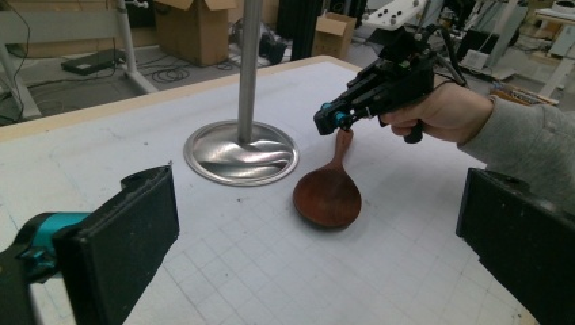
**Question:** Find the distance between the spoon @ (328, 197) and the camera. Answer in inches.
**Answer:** 12.4

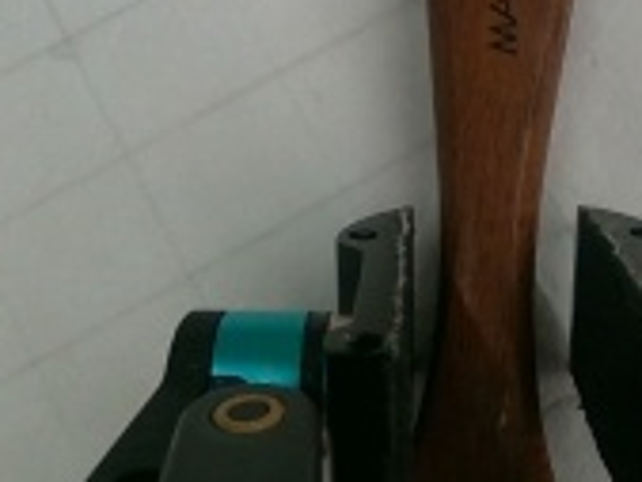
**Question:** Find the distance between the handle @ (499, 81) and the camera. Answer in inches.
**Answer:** 3.5

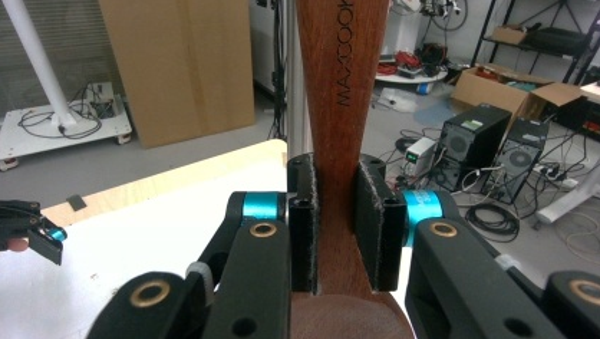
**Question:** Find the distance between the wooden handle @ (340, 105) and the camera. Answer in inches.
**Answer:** 3.2

